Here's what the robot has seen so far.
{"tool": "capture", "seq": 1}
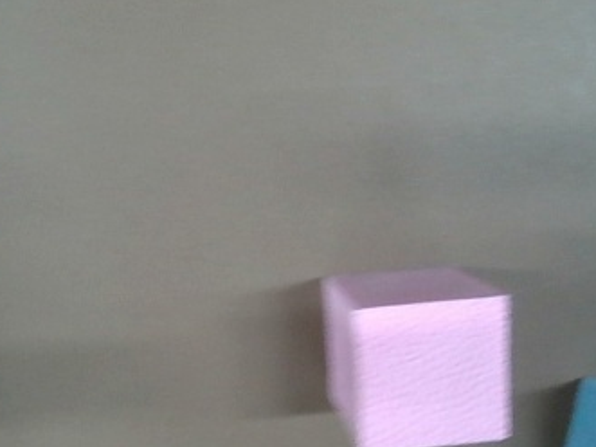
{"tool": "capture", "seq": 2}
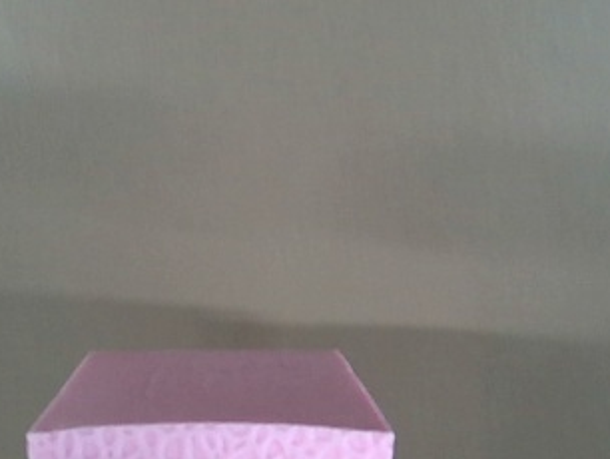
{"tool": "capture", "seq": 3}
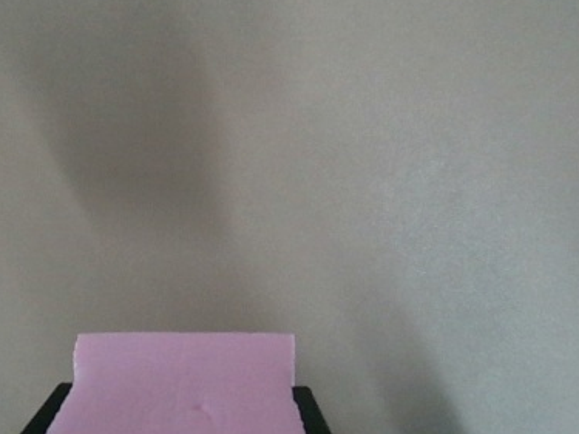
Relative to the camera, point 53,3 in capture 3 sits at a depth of 24.6 cm.
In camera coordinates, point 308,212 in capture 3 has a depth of 28.0 cm.
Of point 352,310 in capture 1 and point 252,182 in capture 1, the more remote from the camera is point 252,182 in capture 1.
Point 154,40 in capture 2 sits 21.9 cm from the camera.
